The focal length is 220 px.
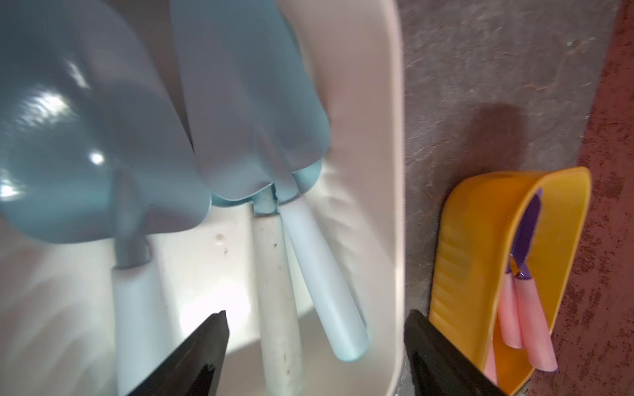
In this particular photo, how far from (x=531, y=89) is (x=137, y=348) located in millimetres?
414

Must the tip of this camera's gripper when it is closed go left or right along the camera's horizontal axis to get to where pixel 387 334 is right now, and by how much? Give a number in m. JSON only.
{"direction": "right", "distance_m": 0.043}

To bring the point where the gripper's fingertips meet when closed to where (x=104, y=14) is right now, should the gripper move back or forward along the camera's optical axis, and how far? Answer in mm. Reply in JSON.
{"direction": "back", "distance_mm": 21}

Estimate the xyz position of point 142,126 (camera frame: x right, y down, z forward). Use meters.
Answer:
(-0.069, -0.026, 0.089)

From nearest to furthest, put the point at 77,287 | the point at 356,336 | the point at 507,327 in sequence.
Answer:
the point at 77,287 → the point at 356,336 → the point at 507,327

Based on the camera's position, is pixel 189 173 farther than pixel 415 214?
No

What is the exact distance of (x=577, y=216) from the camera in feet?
0.79

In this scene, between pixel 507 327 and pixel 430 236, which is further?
pixel 507 327

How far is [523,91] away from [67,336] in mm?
430

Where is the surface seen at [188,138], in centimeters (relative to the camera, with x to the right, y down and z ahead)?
(-5.8, -2.5, 10.3)

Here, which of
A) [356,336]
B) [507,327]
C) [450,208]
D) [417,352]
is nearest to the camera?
[417,352]

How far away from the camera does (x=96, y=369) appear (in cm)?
11.8

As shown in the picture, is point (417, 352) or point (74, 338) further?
point (74, 338)

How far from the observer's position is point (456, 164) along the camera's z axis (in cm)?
22.7

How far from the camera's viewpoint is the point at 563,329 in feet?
1.52

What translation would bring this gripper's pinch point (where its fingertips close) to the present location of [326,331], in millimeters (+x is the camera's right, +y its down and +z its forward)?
(7, 28, 43)

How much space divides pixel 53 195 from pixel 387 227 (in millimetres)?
145

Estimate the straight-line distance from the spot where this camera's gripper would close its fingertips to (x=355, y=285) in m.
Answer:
0.05

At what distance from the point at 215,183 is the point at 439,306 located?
251mm

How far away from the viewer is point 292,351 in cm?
13.1

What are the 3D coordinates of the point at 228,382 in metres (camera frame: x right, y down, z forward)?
(-0.061, 0.124, 0.158)

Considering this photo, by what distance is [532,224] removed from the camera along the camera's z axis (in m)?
0.23

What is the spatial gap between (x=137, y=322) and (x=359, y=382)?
0.13m

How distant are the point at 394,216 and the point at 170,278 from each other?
12.5cm

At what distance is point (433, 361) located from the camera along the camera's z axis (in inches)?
2.88

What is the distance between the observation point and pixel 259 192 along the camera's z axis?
0.416 ft

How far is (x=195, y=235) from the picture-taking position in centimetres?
12.6
